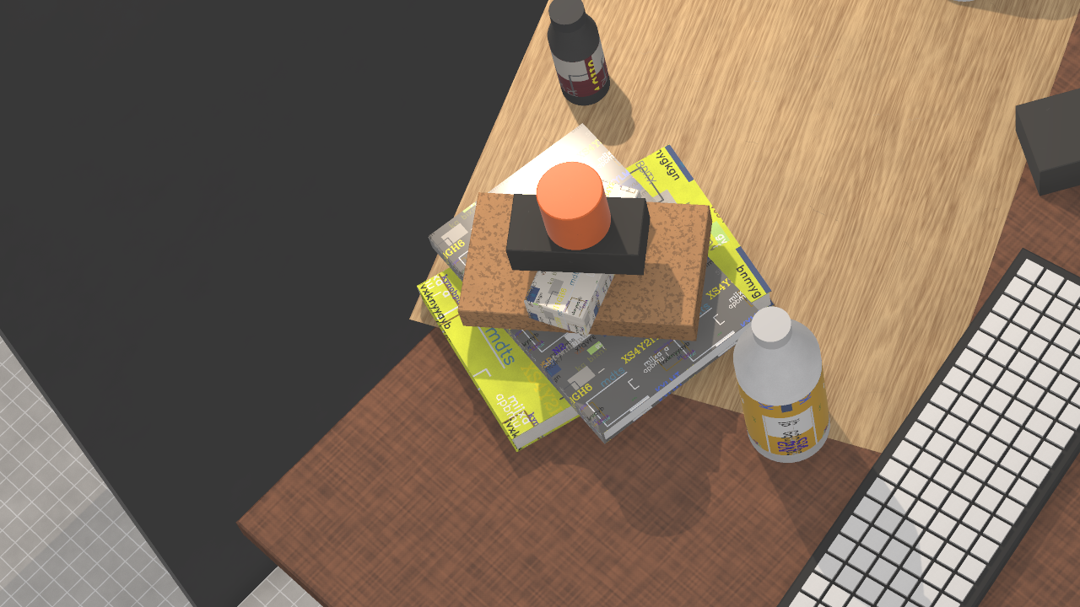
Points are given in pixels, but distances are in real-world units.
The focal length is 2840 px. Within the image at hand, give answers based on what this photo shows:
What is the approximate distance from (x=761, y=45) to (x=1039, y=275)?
0.333 m

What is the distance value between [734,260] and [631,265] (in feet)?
0.438

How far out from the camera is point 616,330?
2.301m

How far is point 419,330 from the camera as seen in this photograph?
307.8 cm

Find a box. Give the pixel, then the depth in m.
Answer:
[595, 259], 2.248 m

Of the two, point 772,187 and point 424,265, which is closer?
point 772,187

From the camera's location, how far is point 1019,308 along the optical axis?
7.561ft

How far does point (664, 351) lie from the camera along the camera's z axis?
2.299m

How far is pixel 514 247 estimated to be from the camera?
2.253 m

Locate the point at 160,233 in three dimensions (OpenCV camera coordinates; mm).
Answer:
(-344, -64, 2582)

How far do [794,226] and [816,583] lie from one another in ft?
1.078

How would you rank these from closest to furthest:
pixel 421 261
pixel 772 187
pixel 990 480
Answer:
1. pixel 990 480
2. pixel 772 187
3. pixel 421 261

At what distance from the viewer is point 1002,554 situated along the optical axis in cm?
221.1

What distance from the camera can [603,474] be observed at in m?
2.308

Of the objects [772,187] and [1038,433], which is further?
[772,187]

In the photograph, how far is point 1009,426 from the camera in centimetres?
225.6

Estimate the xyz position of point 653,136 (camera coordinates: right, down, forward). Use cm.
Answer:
(9.8, -14.3, 244.5)

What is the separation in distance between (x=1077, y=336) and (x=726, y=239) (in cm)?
29.8
